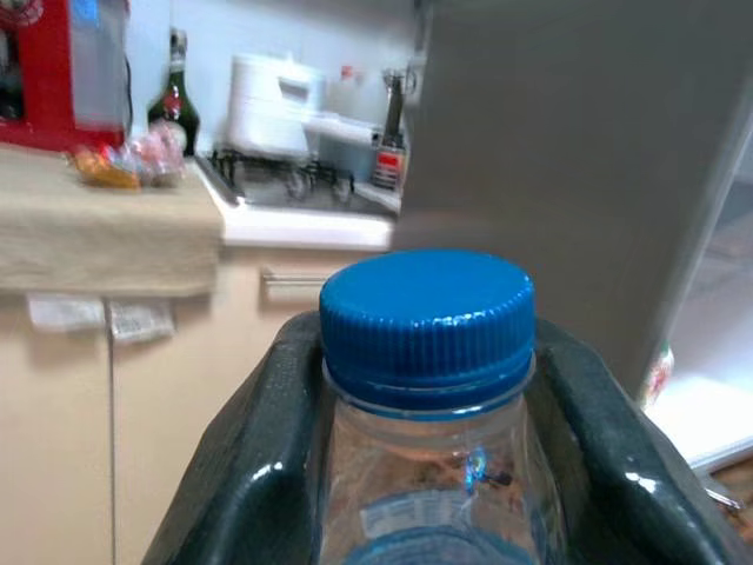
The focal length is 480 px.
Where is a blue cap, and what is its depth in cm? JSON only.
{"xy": [427, 330], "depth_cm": 5.9}
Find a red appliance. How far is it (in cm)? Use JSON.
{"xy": [68, 47], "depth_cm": 74.4}
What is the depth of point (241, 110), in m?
0.881
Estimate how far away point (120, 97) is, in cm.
84.5
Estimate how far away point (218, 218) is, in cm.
59.8
